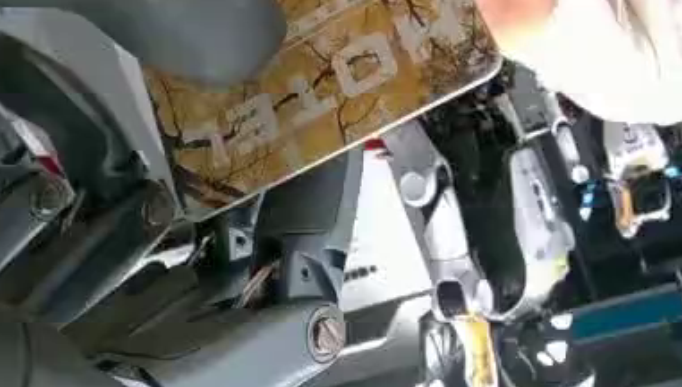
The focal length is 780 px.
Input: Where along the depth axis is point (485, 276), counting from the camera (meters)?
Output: 1.848 m.
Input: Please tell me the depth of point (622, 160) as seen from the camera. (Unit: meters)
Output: 4.055 m.
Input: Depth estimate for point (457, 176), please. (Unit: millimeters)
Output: 1887 mm.
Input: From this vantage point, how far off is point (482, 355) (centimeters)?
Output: 198.1 cm.
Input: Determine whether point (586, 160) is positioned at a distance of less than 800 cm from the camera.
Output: Yes.
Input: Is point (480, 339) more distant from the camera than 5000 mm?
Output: No.
